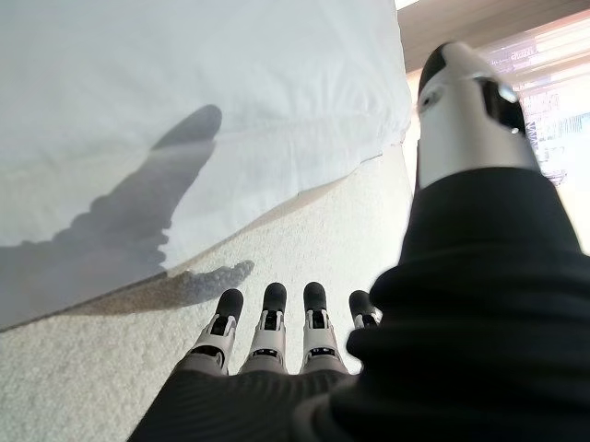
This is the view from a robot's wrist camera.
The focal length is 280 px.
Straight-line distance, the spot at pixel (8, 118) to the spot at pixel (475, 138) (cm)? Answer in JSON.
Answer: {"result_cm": 15.3}
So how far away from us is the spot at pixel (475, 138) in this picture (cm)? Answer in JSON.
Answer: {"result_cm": 5.8}
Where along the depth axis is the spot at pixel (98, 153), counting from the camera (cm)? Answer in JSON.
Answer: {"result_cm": 12.6}
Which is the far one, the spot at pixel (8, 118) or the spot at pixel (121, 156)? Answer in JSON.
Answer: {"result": "spot at pixel (121, 156)"}
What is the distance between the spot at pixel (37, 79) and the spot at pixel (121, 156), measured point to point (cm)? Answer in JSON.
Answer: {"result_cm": 3.9}
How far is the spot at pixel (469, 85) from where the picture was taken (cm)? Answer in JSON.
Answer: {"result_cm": 6.3}
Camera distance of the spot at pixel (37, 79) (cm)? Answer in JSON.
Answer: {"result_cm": 10.6}
